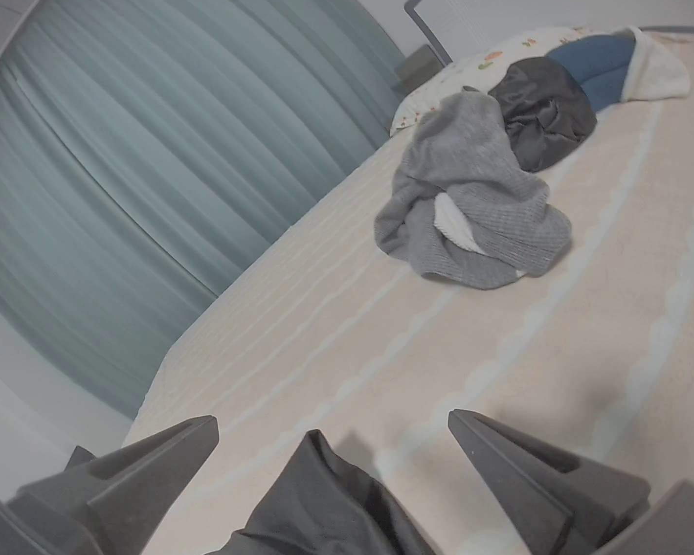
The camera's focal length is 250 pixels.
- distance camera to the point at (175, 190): 42.7 inches
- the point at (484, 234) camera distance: 6.9 inches
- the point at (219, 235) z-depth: 48.0 inches
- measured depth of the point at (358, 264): 14.1 inches
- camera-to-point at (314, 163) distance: 47.9 inches
